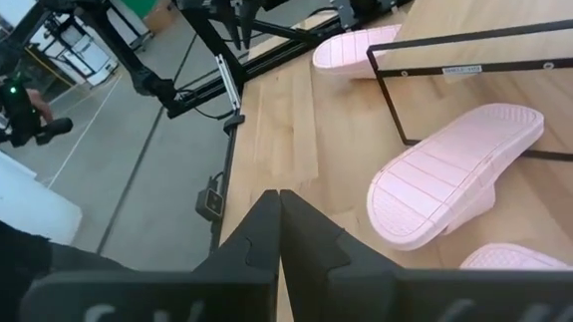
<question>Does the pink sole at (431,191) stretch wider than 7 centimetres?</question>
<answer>Yep</answer>
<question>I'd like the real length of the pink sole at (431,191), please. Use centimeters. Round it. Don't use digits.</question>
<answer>Twenty-four centimetres</answer>
